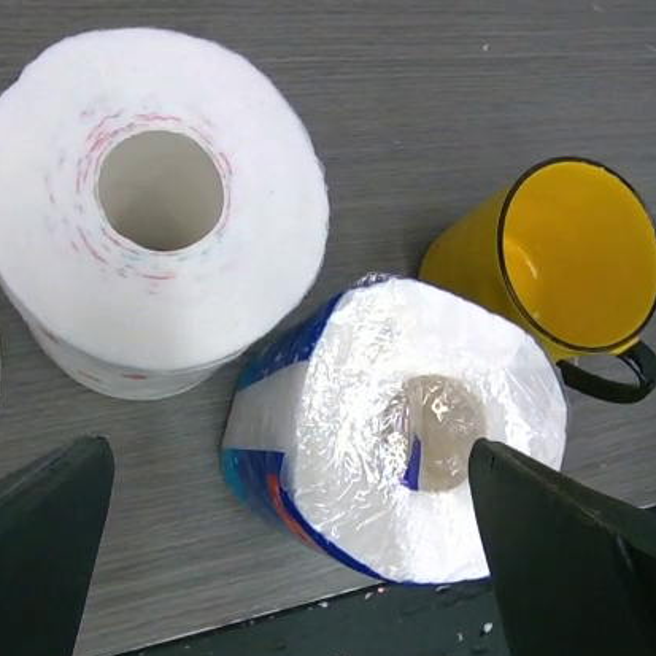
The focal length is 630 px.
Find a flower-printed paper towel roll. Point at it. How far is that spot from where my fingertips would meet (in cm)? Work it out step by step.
Where the fingertips would meet: at (289, 461), depth ≈ 14.9 cm
Flower-printed paper towel roll: at (148, 189), depth ≈ 19.1 cm
Ahead = object depth - fingertip depth = 19.1 - 14.9 = 4.2 cm
Right of the fingertips ≈ -4.4 cm
Down from the fingertips ≈ -7.8 cm
Distance = sqrt(ahead^2 + right^2 + down^2) = sqrt(4.2^2 + (-4.4)^2 + (-7.8)^2) = 9.9 cm
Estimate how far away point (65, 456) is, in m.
0.130
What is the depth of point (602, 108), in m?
0.391
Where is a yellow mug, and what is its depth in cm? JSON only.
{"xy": [558, 254], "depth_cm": 33.3}
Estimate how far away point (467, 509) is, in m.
0.211
